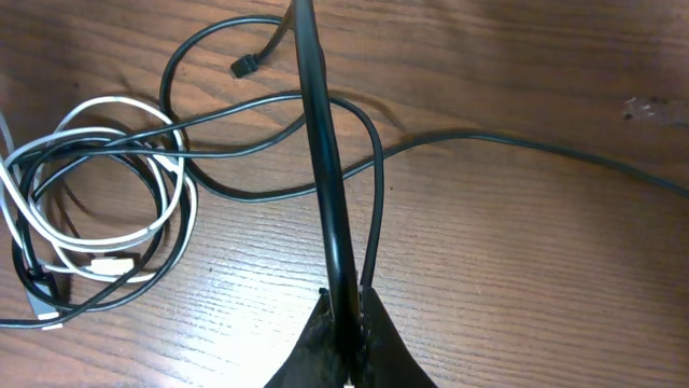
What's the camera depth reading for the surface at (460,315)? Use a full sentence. The surface at (460,315) appears at a camera distance of 0.215 metres.
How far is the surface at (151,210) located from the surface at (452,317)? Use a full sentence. The actual distance between the surface at (151,210) and the surface at (452,317) is close to 0.205 metres.
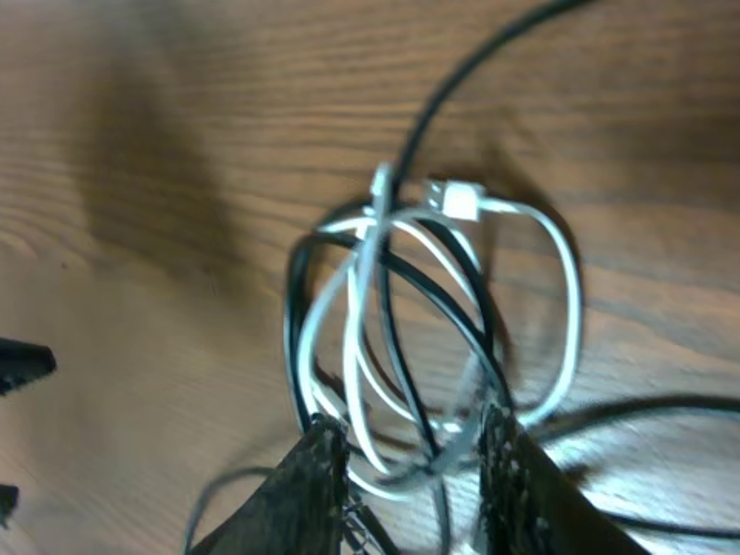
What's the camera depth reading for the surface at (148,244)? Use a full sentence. The surface at (148,244) appears at a camera distance of 0.311 metres.
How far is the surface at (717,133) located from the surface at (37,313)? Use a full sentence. The actual distance between the surface at (717,133) and the surface at (37,313) is close to 0.441 metres.
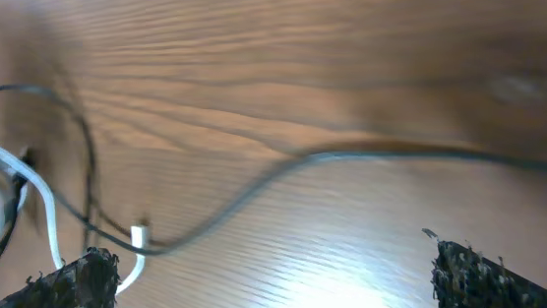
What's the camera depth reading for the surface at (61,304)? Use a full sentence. The surface at (61,304) appears at a camera distance of 0.072 metres.
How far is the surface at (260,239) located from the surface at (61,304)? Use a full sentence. The actual distance between the surface at (260,239) and the surface at (61,304) is close to 0.149 metres.
